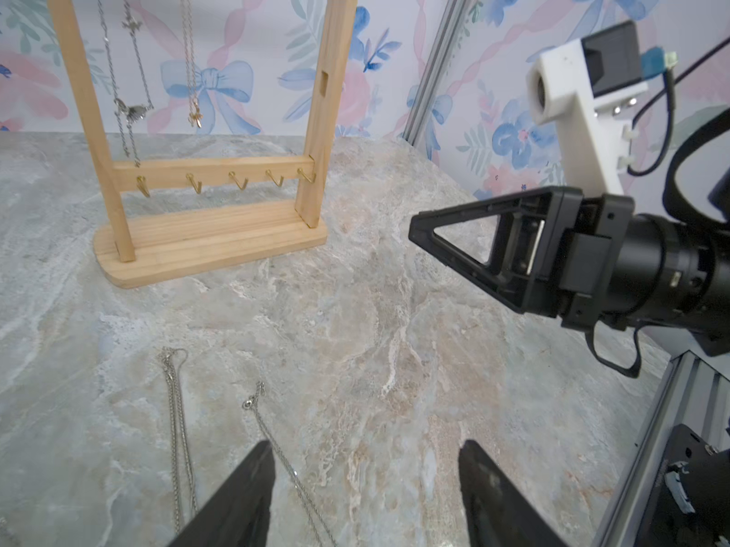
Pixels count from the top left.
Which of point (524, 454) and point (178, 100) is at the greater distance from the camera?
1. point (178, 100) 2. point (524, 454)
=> 1. point (178, 100)
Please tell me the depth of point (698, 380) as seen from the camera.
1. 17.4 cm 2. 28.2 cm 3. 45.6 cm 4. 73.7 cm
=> 3. 45.6 cm
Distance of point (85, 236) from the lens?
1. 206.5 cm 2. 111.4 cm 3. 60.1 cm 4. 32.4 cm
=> 4. 32.4 cm
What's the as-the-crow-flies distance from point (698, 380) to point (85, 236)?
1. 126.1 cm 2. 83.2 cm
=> 2. 83.2 cm
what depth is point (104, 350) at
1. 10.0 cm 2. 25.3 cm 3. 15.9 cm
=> 2. 25.3 cm
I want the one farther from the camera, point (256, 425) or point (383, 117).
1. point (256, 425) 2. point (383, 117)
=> 2. point (383, 117)
